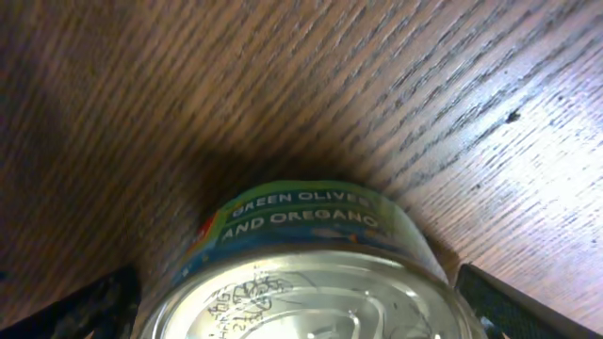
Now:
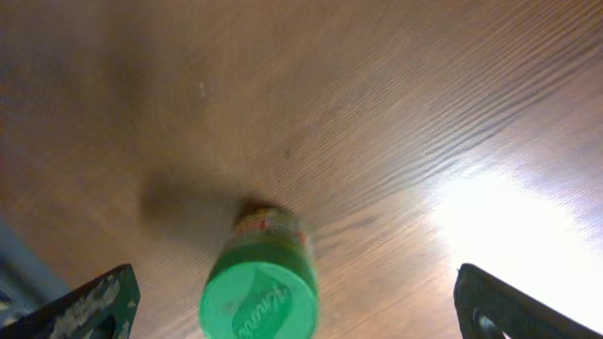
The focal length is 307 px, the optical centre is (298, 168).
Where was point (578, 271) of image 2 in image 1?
out of view
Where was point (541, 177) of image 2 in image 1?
out of view
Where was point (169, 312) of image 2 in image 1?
out of view
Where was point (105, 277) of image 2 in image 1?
on the gripper
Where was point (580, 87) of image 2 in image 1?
out of view
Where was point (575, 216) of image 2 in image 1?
out of view
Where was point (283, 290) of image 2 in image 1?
out of view
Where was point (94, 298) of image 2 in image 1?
on the gripper
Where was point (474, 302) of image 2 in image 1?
on the gripper
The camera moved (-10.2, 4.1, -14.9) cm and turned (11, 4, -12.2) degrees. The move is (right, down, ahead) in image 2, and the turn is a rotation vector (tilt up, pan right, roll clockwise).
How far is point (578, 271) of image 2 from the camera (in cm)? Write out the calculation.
In image 1: out of view, so can't triangulate
Estimated depth ≈ 25.5 cm
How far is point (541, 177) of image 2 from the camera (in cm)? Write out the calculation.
In image 1: out of view, so can't triangulate
Estimated depth ≈ 23.7 cm
